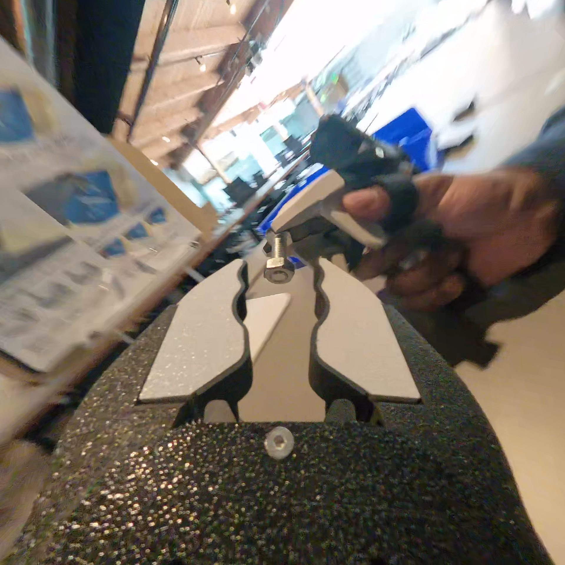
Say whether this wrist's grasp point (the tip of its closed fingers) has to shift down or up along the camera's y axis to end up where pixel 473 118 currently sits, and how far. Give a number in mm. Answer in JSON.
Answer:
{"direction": "up", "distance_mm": 314}

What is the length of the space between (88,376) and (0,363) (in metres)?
1.675

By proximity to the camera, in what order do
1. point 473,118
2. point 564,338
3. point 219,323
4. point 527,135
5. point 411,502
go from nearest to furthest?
point 411,502 → point 219,323 → point 564,338 → point 527,135 → point 473,118

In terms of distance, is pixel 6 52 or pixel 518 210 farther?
pixel 6 52

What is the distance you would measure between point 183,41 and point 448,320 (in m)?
5.952

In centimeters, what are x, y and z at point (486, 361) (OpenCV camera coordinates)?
(13.8, 5.3, 16.0)

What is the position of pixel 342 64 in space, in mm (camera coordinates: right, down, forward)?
(1233, -4503, 4905)

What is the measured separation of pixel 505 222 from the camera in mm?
154

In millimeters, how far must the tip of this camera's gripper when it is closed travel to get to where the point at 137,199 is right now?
358

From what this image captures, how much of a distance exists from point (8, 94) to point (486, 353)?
0.605 meters

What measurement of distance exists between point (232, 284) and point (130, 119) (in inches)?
230.63

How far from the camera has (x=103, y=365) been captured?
1.600m

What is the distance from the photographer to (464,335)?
0.593ft

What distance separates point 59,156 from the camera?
1.098 ft

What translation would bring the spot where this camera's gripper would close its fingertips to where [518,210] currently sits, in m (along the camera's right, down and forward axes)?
(0.151, -0.034, 0.008)

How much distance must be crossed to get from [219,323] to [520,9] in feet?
5.765

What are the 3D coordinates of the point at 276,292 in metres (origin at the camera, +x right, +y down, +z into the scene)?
(-0.011, 0.018, 0.448)

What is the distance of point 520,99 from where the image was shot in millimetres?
405

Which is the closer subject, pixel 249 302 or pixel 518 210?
pixel 518 210

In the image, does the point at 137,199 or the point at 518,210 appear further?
the point at 137,199

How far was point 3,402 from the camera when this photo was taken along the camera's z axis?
5.763 feet

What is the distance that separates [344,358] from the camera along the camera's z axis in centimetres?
7.1

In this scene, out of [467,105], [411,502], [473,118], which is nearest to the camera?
[411,502]

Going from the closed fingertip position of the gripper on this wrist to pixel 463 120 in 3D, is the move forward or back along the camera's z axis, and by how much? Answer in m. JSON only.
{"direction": "forward", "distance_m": 0.351}

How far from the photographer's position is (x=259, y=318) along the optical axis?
1.320 feet

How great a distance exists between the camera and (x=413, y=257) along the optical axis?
178mm

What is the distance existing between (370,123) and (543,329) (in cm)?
148.1
